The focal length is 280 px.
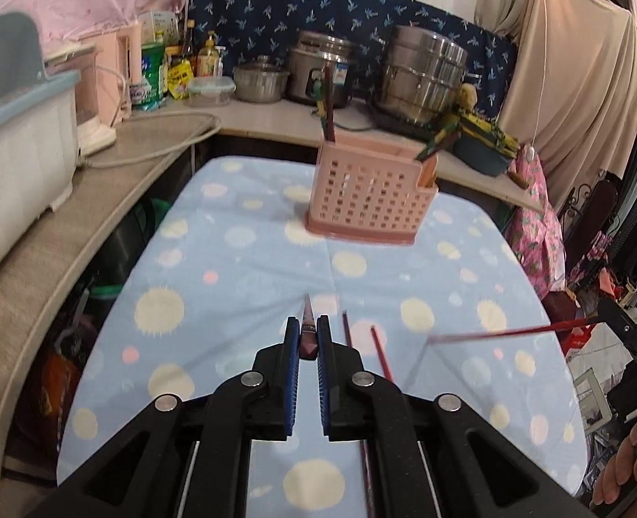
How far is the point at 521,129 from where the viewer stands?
914 millimetres

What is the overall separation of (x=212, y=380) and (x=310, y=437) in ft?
0.353

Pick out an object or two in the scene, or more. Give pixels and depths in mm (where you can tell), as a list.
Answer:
- dotted blue tablecloth [225,284]: 325 mm
- dark red chopstick [307,319]

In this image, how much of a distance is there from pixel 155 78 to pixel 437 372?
914 millimetres

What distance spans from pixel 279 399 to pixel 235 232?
0.351m

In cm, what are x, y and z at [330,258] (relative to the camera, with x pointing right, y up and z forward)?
(1.7, 0.1, 39.1)

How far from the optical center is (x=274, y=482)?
18.3 centimetres

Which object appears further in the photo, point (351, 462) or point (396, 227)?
point (396, 227)

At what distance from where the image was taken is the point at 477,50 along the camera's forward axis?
0.810m

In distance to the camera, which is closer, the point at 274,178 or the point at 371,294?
the point at 371,294

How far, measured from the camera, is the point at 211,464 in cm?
4.2

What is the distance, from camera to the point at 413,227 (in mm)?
437

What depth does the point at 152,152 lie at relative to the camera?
40.2 cm

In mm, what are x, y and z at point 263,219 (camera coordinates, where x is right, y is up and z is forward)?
(-85, 61, 426)

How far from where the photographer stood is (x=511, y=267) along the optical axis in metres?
0.469

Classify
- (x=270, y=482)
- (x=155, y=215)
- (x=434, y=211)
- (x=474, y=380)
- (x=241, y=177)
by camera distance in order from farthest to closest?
(x=155, y=215), (x=434, y=211), (x=241, y=177), (x=474, y=380), (x=270, y=482)

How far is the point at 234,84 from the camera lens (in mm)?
700

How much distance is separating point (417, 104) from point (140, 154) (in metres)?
0.767
